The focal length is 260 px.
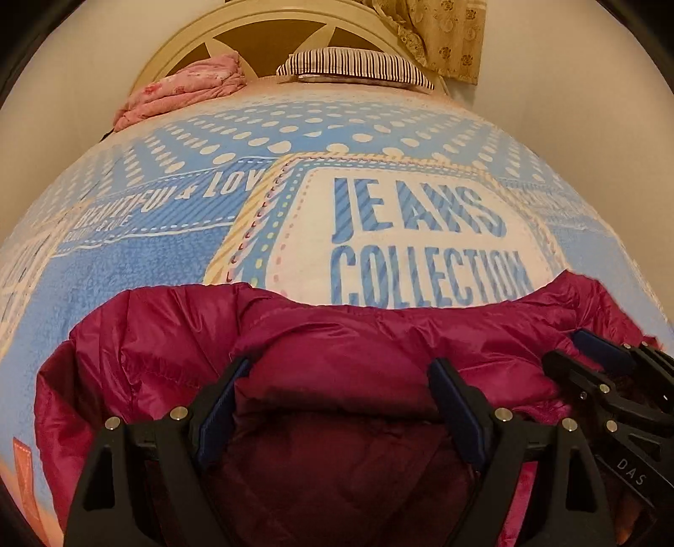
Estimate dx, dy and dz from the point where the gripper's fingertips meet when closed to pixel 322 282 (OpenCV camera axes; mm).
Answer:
(-10, -39, 24)

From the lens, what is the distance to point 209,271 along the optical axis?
0.155 meters

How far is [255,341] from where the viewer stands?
3.86 inches

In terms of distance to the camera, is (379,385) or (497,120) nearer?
(379,385)

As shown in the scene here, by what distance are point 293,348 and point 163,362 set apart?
0.193ft

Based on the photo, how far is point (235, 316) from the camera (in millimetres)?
110

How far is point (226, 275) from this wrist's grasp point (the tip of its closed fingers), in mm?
86

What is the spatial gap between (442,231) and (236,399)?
0.185m

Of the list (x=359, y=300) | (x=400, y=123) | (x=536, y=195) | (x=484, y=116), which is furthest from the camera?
(x=484, y=116)

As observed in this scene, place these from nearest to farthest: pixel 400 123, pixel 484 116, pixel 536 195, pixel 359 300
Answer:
pixel 359 300
pixel 536 195
pixel 400 123
pixel 484 116

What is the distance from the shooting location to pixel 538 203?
0.850ft

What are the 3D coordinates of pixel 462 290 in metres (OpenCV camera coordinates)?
(0.082, 0.000, 0.160)

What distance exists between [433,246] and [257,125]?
362 millimetres

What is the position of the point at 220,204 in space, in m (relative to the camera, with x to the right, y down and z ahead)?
(-0.103, -0.075, 0.203)

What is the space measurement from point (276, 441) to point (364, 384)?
0.122 ft

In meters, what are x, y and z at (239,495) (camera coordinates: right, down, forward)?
(-0.034, 0.070, 0.064)

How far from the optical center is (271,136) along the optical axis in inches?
12.27

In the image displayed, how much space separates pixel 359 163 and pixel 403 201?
0.082m

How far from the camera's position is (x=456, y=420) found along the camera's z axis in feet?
0.236

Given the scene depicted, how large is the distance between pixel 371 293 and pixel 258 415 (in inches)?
3.80

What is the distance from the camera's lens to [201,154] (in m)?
0.281

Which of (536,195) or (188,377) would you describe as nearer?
(188,377)

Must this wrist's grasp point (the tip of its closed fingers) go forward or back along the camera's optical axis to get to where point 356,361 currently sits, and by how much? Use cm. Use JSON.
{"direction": "back", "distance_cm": 4.2}

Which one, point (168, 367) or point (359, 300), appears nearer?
point (168, 367)

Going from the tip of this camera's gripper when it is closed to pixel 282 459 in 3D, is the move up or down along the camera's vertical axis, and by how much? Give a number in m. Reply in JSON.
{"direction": "down", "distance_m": 0.023}

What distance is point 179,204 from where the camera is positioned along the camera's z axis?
204mm

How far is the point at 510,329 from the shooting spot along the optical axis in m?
0.110
